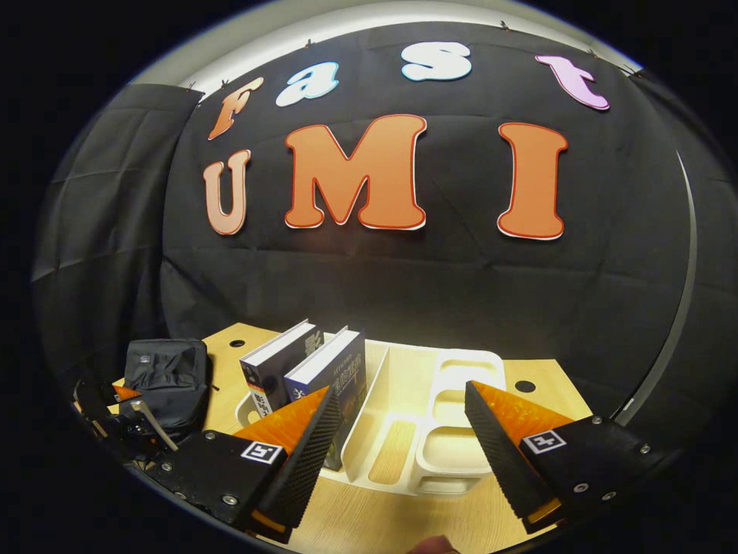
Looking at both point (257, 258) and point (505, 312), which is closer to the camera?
point (505, 312)

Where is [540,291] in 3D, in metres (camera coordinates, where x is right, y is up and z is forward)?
(0.392, -0.035, 0.471)

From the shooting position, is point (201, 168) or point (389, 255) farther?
point (201, 168)

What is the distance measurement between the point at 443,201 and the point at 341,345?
0.38 metres

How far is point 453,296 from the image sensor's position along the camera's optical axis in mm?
544

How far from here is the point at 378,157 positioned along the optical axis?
0.48 metres

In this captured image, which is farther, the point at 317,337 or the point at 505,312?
the point at 505,312

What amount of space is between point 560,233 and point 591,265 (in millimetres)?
130

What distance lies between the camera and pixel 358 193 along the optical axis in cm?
52.3

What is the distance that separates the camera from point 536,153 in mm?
370

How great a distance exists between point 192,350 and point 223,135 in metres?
0.80

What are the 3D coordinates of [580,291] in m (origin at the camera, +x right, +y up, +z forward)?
(0.504, -0.035, 0.433)

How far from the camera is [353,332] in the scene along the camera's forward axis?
0.34m

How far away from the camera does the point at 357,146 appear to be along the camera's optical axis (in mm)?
489

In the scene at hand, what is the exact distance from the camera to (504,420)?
0.278 ft

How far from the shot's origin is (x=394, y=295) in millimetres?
590

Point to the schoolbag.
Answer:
(166,373)

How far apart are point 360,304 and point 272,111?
2.328 ft

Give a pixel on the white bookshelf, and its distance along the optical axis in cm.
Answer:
(435, 438), 21.4 cm
